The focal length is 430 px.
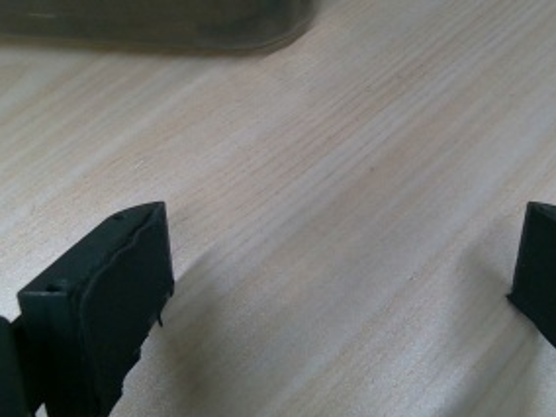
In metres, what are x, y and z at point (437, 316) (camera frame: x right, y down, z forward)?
(0.038, 0.025, 0.098)

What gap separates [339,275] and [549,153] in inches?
2.76

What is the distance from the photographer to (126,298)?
7.4 centimetres

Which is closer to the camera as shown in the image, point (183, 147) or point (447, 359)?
point (447, 359)

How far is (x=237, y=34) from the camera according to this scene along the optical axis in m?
0.143

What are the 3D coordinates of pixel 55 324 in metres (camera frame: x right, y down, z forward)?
(-0.032, 0.016, 0.063)

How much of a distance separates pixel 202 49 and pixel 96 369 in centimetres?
10.8

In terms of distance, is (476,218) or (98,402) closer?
(98,402)

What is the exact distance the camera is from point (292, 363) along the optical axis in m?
0.096

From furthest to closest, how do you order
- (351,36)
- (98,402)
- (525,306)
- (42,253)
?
(351,36), (42,253), (525,306), (98,402)

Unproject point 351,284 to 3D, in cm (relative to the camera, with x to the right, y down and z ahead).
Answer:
(1.8, 1.9, 10.3)

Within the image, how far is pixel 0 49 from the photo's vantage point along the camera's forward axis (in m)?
0.147

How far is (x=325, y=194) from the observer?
0.114m

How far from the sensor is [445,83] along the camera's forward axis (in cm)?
12.9

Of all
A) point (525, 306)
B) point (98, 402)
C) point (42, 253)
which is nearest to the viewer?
point (98, 402)

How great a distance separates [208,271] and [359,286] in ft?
0.122

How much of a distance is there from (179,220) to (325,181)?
0.041 metres

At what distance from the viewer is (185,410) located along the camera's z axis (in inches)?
3.68

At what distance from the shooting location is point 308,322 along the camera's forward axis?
0.327 feet

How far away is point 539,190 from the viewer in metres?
0.110

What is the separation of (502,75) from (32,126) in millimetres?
145

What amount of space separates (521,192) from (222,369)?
0.292ft

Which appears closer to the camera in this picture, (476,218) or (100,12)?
(476,218)
